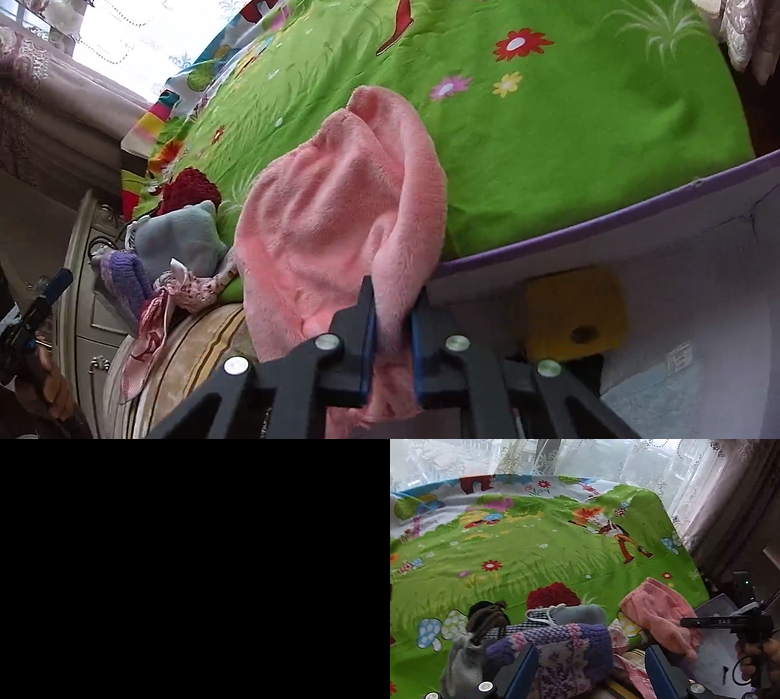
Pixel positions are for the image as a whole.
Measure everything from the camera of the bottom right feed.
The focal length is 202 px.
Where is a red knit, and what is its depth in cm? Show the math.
Location: (552, 594)
Edge pixels: (526, 597), (575, 592)
Apparent size = √((575 − 526)² + (597 − 592)²) = 49 px
Real size ≈ 7.3 cm
Distance = focal length × real size / apparent size = 202 × 7.3 / 49 = 30.1 cm
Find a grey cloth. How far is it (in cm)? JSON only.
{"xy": [581, 613], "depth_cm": 25.6}
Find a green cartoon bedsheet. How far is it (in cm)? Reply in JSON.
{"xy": [516, 552], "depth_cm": 39.1}
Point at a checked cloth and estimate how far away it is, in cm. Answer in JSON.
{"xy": [536, 619], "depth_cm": 20.3}
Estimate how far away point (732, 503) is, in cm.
88.8
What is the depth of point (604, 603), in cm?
36.0
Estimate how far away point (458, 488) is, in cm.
46.4
